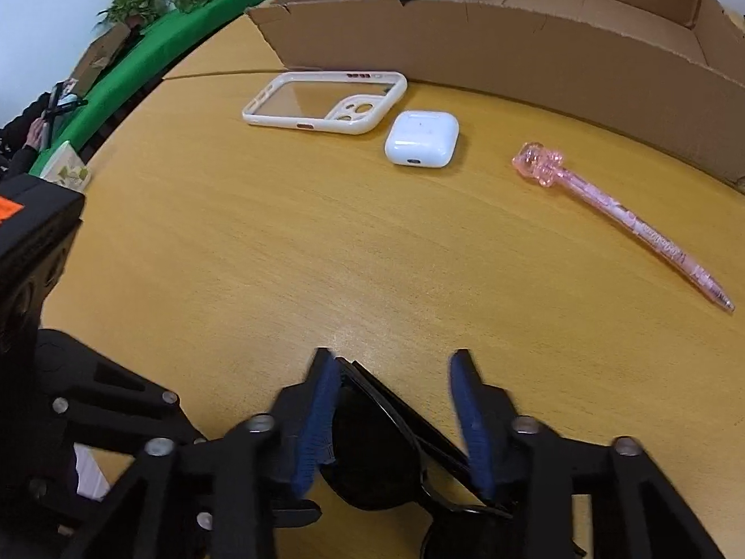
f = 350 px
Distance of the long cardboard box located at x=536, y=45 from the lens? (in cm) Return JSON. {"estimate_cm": 17.1}
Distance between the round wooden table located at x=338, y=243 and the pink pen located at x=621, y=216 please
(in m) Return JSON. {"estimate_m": 0.162}
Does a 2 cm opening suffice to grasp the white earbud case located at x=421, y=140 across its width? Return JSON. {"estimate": false}
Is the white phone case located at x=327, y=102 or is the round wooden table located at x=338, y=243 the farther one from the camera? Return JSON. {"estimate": "white phone case"}
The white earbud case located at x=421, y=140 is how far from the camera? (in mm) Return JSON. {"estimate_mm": 201}
